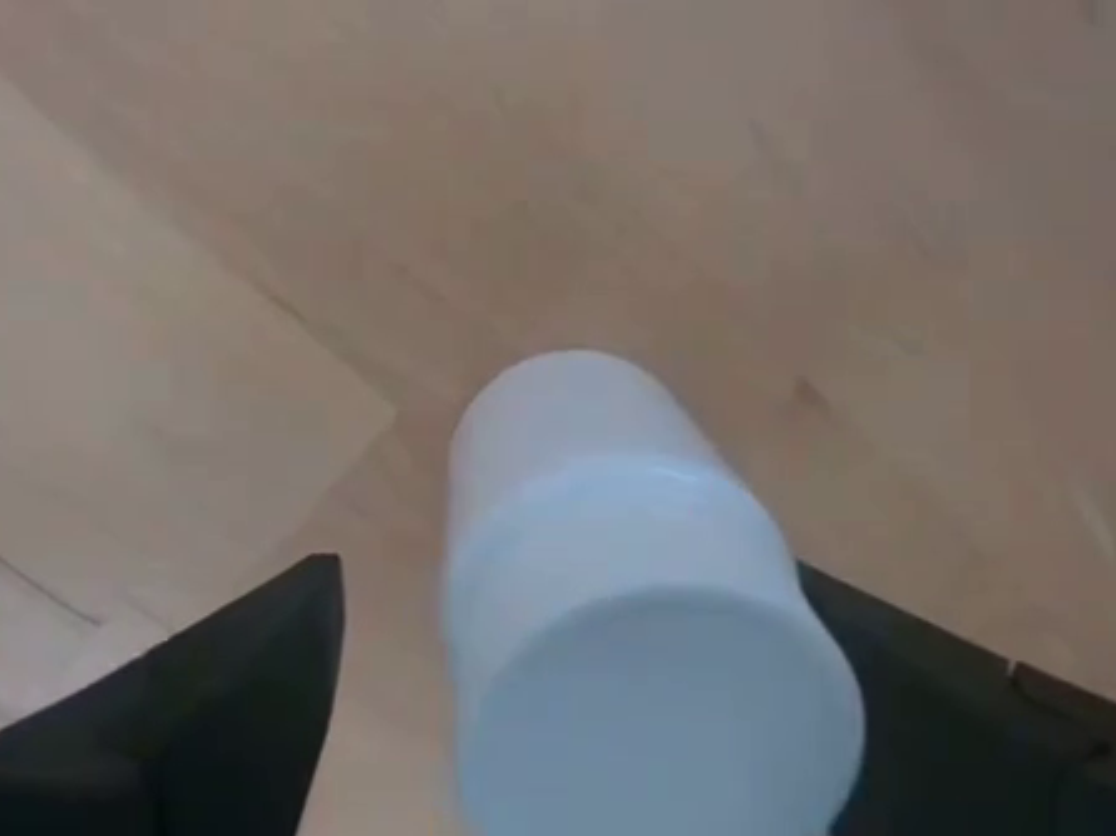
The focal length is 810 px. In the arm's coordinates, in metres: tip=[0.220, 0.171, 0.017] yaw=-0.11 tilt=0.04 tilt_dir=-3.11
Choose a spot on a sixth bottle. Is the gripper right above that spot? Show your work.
Sixth bottle: at (639, 654)
Where the gripper would land: (563, 584)
Gap right in the picture ≈ 0.004 m
Gap up in the picture ≈ 0.015 m (measured in the arm's xy plane; from this camera angle, the point appears below the landing spot)
Picture right, in the arm's axes = (cos(yaw), sin(yaw)) = (cos(-0.11), sin(-0.11)) = (0.994, -0.110)
Picture up, in the arm's axes = (-sin(yaw), cos(yaw)) = (0.110, 0.994)
Move = gap right × picture right + gap up × picture up = 0.004 × (0.994, -0.110) + 0.015 × (0.110, 0.994) = (0.006, 0.014) m
Goal = tip + move = (0.220, 0.171) + (0.006, 0.014) = (0.226, 0.185) m
Distance to move = √(0.006² + 0.014²) = 0.015 m
Lined up (within 0.02 m)? 0.015 < 0.02, so yes
